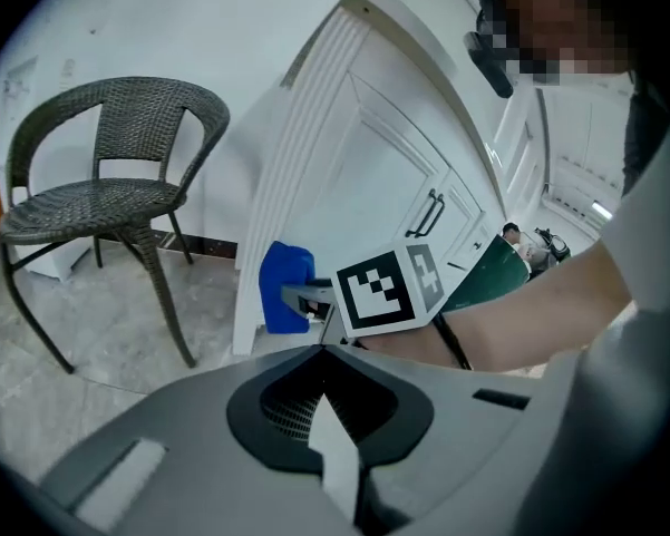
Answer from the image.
the cloth @ (280, 268) → the door @ (360, 171) length: 19.6 cm
the surface at (211, 138) → the surface at (246, 268) length: 26.3 cm
the surface at (294, 313) → the surface at (440, 250) length: 49.4 cm
the surface at (416, 322) → the surface at (331, 241) length: 22.5 cm
the cloth @ (280, 268) z distance from camera: 23.8 cm
